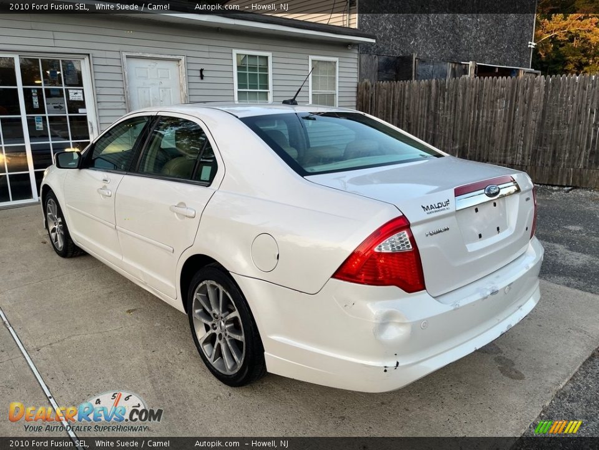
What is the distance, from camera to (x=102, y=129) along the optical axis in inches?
323

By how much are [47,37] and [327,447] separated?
780 centimetres

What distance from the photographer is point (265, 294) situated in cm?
230

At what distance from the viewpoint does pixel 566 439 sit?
2.35 metres

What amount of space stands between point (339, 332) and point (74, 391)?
1.69 meters

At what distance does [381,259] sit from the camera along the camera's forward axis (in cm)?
199

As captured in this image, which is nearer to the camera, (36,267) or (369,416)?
(369,416)

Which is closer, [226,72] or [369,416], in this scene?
[369,416]

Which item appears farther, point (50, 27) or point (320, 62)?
point (320, 62)

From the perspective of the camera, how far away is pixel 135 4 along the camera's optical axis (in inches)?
310

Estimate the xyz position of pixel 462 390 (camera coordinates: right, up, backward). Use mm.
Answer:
(958, -973, -2721)

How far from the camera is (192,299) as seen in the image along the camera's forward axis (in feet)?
9.42

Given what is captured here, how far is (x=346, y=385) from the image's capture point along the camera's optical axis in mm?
2152

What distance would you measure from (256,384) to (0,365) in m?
1.66

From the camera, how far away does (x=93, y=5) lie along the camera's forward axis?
292 inches

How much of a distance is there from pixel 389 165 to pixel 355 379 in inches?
49.5

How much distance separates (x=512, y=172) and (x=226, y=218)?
5.50 ft

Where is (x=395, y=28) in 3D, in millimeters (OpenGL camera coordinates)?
(2987, 6080, -14352)

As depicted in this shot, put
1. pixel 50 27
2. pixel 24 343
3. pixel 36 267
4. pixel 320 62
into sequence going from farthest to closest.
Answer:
pixel 320 62
pixel 50 27
pixel 36 267
pixel 24 343

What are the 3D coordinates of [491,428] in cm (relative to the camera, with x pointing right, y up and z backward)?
(100, -106, -241)

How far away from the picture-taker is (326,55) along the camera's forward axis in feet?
37.9

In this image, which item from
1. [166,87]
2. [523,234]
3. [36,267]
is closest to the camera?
[523,234]

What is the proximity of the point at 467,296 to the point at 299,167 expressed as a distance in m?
1.07
